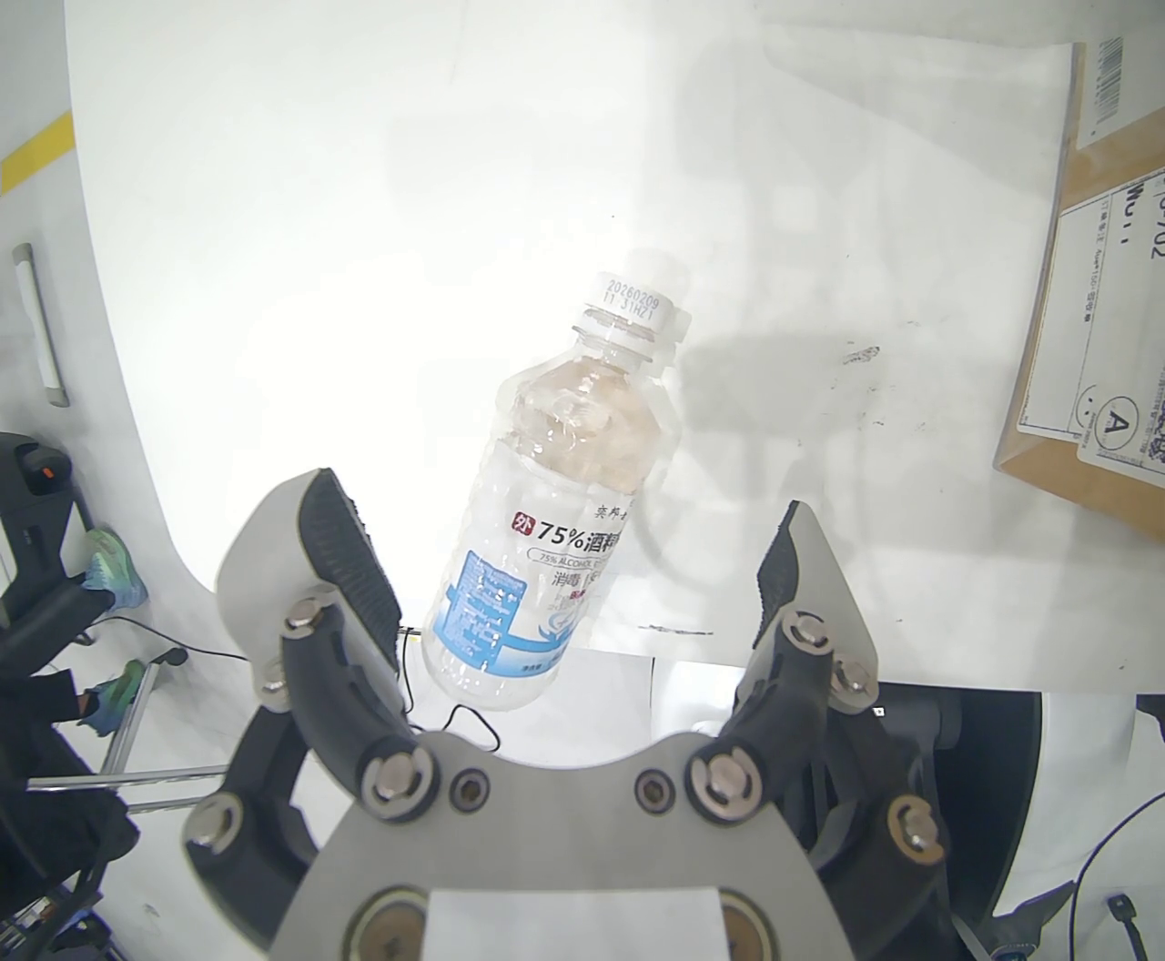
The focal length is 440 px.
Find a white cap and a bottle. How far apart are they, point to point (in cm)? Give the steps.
White cap: at (624, 315), depth ≈ 15.8 cm
Bottle: at (572, 451), depth ≈ 14.9 cm
Offset in the image plane ≈ 5.4 cm
Depth offset = 15.8 - 14.9 = 0.9 cm
Total distance = sqrt(offset in the image plane^2 + depth offset^2) = sqrt(5.4^2 + 0.9^2) = 5.5 cm
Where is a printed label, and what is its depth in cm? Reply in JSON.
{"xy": [540, 539], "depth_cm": 15.7}
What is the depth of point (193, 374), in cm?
25.6
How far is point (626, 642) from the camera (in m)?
0.23
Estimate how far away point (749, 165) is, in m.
0.17
